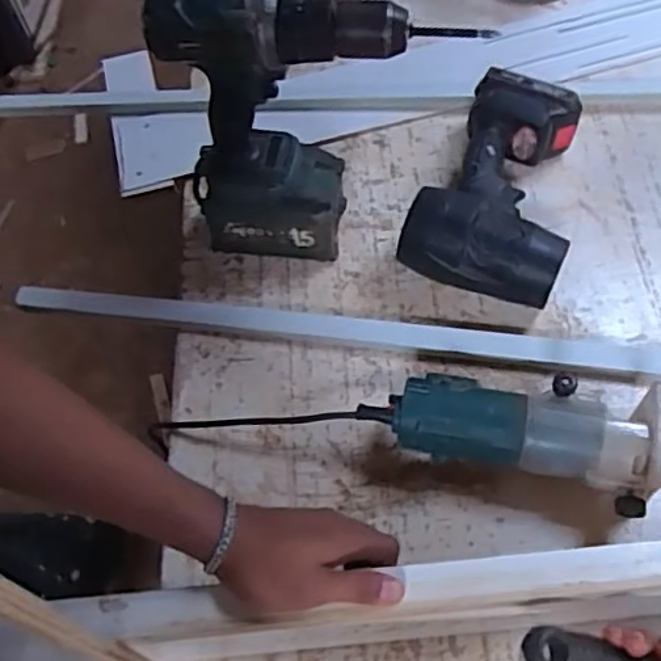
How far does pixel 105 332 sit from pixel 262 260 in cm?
126.5

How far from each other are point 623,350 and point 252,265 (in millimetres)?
388

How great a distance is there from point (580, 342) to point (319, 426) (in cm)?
26.3

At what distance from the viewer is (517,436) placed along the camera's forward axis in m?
0.599

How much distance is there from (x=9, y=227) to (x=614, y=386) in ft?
6.238

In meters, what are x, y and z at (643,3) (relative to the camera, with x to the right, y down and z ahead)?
(0.416, -0.435, 0.968)

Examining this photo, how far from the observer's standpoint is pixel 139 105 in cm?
92.6

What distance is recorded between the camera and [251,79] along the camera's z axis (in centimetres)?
60.4

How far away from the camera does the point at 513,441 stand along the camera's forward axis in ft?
1.960

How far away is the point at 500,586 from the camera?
0.498 metres

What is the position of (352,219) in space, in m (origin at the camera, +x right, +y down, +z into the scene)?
(0.024, -0.123, 0.811)

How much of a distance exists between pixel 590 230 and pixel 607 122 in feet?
0.534

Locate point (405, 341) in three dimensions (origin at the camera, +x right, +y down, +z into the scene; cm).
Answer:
(7.4, 1.1, 71.3)

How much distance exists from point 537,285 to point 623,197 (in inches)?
8.17

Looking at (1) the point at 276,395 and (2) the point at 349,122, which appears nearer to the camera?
(1) the point at 276,395

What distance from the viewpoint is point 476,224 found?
27.03 inches

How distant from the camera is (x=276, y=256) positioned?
786 mm

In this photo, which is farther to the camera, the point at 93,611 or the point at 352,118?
the point at 352,118

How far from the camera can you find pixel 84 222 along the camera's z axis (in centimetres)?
211.0

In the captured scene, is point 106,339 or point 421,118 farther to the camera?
point 106,339

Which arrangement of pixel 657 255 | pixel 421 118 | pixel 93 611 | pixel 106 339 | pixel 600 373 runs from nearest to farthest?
pixel 93 611 → pixel 600 373 → pixel 657 255 → pixel 421 118 → pixel 106 339

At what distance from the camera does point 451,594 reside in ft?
1.635

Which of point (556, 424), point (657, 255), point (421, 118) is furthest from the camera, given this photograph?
point (421, 118)
